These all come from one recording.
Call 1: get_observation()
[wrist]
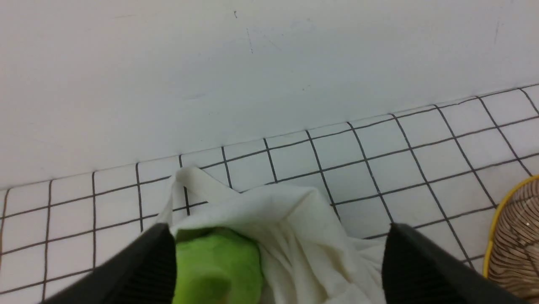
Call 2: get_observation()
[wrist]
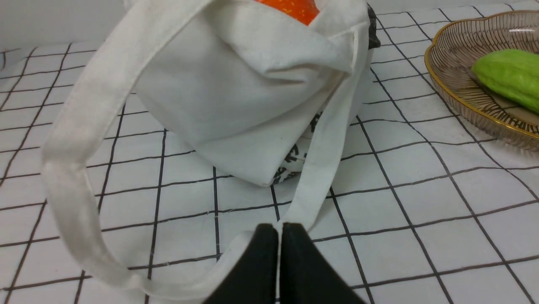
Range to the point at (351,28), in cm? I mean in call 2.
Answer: That's 23.1 centimeters.
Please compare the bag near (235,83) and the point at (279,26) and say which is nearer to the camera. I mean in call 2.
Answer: The nearer one is the point at (279,26).
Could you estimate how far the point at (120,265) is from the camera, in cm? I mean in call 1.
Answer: Its depth is about 8.8 centimeters.
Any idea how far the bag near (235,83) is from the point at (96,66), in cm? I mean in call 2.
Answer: 7.5 centimeters or so.
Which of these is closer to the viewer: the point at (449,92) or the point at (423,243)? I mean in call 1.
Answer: The point at (423,243) is closer to the camera.
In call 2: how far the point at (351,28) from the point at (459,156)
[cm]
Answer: About 17.1 centimeters, straight-line.
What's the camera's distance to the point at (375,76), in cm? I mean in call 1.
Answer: Maybe 37.6 centimeters.
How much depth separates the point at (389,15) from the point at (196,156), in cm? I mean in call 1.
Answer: Something like 10.8 centimeters.
